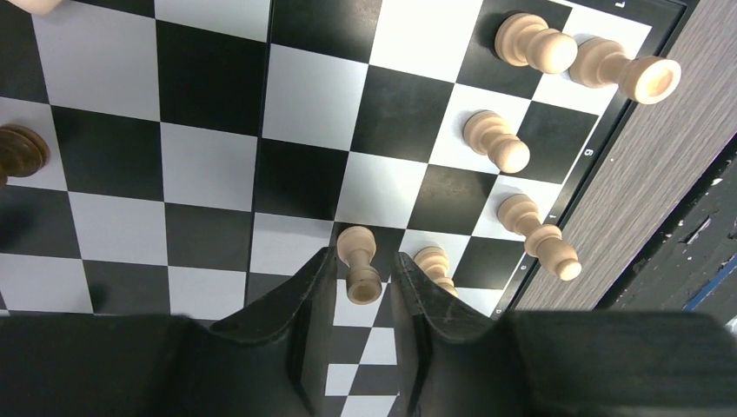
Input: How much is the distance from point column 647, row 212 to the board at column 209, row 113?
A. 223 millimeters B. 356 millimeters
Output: A
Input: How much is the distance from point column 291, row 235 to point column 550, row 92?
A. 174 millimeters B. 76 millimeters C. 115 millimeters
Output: C
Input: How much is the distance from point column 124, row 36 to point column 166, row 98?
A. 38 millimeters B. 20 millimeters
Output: B
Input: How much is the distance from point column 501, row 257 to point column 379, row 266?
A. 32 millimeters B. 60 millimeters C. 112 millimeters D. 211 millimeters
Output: B
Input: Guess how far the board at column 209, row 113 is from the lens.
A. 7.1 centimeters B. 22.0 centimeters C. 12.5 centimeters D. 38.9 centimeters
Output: C
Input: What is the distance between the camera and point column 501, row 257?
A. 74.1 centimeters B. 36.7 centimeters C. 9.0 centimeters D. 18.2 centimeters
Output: D
